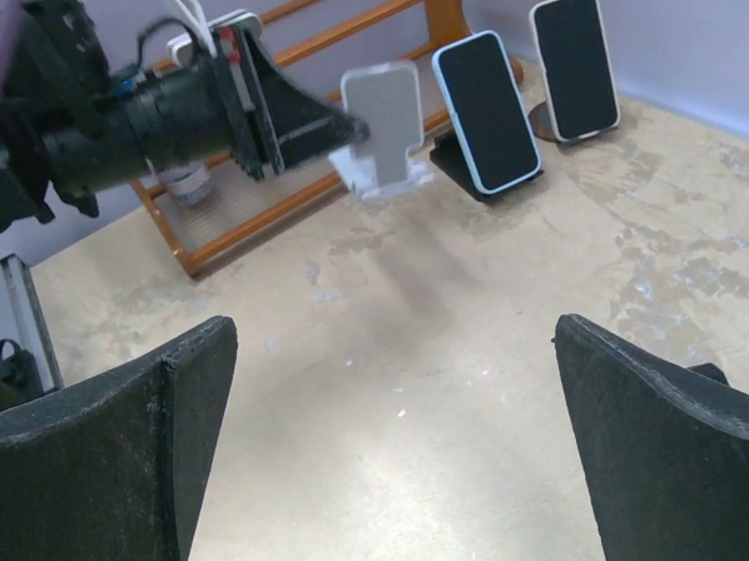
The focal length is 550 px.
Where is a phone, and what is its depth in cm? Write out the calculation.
Pixel: (565, 16)
Endpoints: (544, 71), (609, 58)
Apparent span = √((609 − 544)² + (71 − 58)²) = 66 px
Real span ≈ 7.4 cm
Depth = focal length × real span / apparent span = 550 × 7.4 / 66 = 61.7 cm
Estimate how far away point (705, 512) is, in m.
0.077
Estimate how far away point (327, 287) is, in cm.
54.8
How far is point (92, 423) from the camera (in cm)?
8.0
